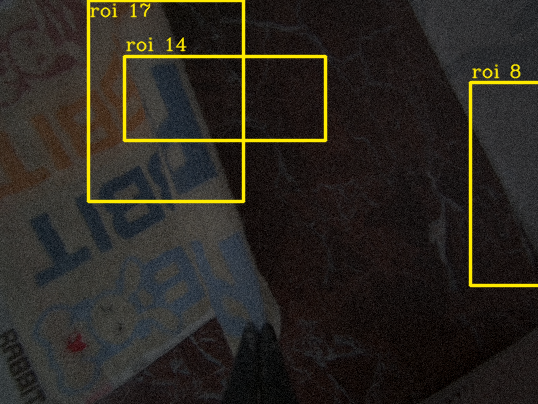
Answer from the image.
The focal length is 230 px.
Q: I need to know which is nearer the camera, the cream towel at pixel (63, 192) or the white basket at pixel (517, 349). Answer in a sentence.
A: The cream towel is in front.
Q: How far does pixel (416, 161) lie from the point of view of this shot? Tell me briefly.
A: 237 mm, roughly.
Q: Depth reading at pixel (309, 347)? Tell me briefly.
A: About 186 mm.
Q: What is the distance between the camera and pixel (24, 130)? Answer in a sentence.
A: The depth is 147 mm.
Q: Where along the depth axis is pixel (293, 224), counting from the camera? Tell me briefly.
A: About 196 mm.
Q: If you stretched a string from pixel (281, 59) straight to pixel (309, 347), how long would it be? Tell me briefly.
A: Looks like 238 mm.
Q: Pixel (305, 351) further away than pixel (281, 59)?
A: no
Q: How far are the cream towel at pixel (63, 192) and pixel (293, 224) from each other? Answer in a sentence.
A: They're about 172 mm apart.
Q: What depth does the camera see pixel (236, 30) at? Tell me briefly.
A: Looks like 207 mm.
